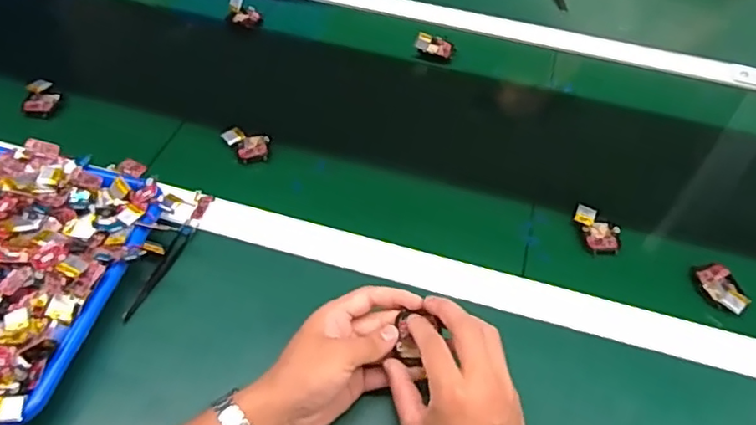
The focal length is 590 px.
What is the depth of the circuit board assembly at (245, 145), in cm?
65.6
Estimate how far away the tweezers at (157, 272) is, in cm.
55.1
